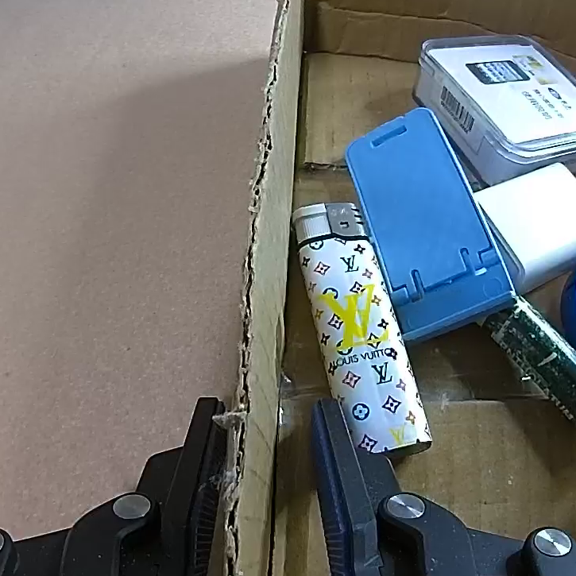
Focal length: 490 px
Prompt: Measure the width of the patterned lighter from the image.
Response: 0.9in

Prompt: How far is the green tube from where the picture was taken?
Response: 5.0in

